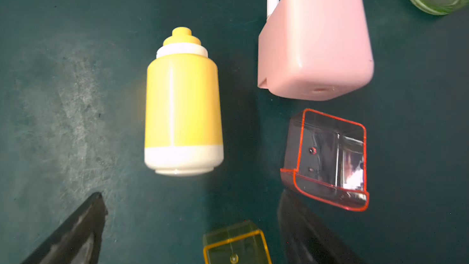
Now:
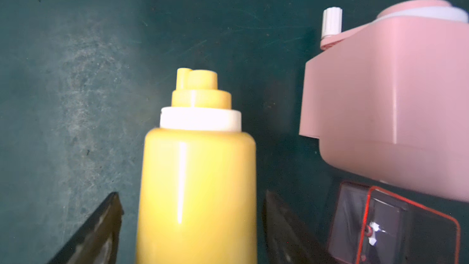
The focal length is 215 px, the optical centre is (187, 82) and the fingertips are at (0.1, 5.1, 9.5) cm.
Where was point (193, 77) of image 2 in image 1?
[177, 33]
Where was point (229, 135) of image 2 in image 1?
[199, 56]
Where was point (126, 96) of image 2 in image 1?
[128, 71]
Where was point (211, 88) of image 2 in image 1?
[187, 35]
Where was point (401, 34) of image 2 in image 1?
out of view
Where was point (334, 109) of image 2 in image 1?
[271, 55]
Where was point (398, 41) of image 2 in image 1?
out of view
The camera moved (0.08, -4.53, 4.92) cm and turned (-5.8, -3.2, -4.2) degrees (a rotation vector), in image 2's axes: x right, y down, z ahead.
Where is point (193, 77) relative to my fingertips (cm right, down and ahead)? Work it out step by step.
Same point in image 1: (177, 33)
Lens distortion: small
With the camera's turn undone = (177, 33) rotated by (5.8, 3.2, 4.2) degrees = (193, 9)
Shift in y = 9 - 77 = -68 px
Pixels from centre = 9 - 82 = -73 px
Depth = (focal length * move down - pixels from centre * move ahead) / shift = (215 * (-4.53) - (-73) * 4.92) / (-68) = (-973.95 - (-359.16)) / (-68) = -614.79 / (-68) = 9.0 cm
Right of the camera = (x - centre x) * depth / focal length = (193 - 187) * 9.0 / 215 = 0.3 cm
Down from the camera = (y - centre y) * depth / focal length = (77 - 82) * 9.0 / 215 = -0.2 cm
From the fingertips = (right, down, depth) - fingertips = (0.3, -0.2, 9.0) - (0.1, 5.1, 9.5) = (0.2, -5.3, -0.5) cm
If I closed now, would that point be between the fingertips? no
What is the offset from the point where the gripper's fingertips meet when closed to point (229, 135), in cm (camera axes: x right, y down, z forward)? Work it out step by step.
Same point in image 1: (199, 56)
Lens distortion: small
With the camera's turn undone = (199, 56) rotated by (5.8, 3.2, 4.2) degrees = (214, 35)
Shift in y = 35 - 135 = -100 px
Pixels from centre = 35 - 82 = -47 px
Depth = (focal length * move down - pixels from centre * move ahead) / shift = (215 * (-4.53) - (-47) * 4.92) / (-100) = (-973.95 - (-231.24)) / (-100) = -742.71 / (-100) = 7.4 cm
Right of the camera = (x - centre x) * depth / focal length = (229 - 187) * 7.4 / 215 = 1.4 cm
Down from the camera = (y - centre y) * depth / focal length = (135 - 82) * 7.4 / 215 = 1.8 cm
From the fingertips = (right, down, depth) - fingertips = (1.4, 1.8, 7.4) - (0.1, 5.1, 9.5) = (1.3, -3.3, -2.1) cm
If I closed now, would that point be between the fingertips? no
